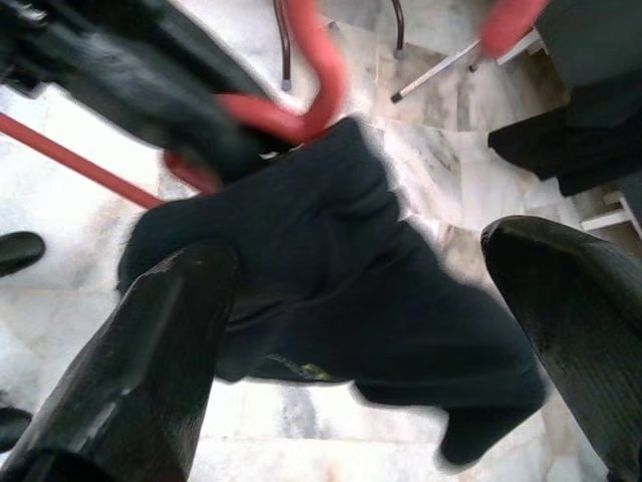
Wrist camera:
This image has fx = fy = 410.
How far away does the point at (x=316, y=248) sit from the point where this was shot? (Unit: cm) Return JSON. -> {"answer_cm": 10.7}
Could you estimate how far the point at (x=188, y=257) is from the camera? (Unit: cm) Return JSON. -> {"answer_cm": 7.9}
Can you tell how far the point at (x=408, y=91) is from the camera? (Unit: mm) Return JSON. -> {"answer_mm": 1131}
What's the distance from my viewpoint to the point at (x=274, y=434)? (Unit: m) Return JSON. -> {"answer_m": 0.843}
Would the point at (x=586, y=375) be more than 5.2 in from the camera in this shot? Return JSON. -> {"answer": false}
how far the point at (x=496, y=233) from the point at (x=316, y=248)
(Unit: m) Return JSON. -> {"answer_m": 0.045}
